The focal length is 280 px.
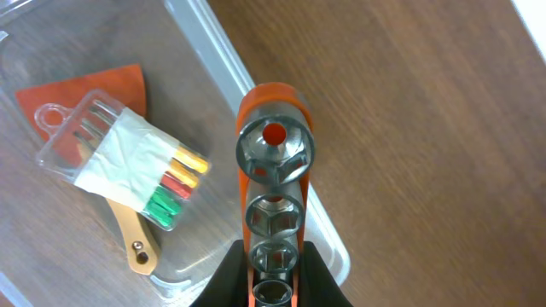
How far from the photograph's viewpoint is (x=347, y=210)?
305mm

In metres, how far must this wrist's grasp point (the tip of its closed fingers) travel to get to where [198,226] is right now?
0.197

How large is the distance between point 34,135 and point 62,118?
0.122ft

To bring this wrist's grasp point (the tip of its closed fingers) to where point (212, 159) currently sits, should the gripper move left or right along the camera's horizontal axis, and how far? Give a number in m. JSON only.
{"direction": "left", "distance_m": 0.057}

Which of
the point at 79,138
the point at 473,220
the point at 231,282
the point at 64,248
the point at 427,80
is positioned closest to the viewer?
the point at 231,282

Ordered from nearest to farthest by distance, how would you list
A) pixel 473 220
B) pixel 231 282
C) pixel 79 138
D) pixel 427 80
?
pixel 231 282
pixel 79 138
pixel 427 80
pixel 473 220

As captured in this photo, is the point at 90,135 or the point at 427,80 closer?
the point at 90,135

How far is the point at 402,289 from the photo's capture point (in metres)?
0.330

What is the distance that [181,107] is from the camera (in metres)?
0.260

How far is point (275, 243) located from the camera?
0.075 meters

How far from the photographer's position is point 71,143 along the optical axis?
22.1cm

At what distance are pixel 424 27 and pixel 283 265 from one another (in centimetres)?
32.5

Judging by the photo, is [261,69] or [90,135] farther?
[261,69]

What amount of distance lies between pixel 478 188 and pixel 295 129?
37.2 cm

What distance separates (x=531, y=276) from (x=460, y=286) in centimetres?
10.9

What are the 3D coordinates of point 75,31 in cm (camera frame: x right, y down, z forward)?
(-16.9, -10.4, 23.7)

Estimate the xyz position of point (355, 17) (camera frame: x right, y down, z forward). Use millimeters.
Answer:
(88, -140, 285)

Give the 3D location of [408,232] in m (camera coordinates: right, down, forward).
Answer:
(0.162, 0.094, 0.323)

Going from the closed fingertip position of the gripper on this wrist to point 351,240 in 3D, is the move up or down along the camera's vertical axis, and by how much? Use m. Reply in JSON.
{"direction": "down", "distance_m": 0.064}

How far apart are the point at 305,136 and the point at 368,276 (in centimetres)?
31.2

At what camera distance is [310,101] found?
11.19 inches

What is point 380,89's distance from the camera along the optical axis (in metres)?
0.298

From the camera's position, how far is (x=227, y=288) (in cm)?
6.2

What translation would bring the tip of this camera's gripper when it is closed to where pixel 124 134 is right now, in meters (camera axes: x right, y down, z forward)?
(-0.109, -0.048, 0.110)

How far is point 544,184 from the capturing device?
355mm

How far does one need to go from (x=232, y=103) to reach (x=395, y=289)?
287mm

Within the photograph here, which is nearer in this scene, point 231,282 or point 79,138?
point 231,282
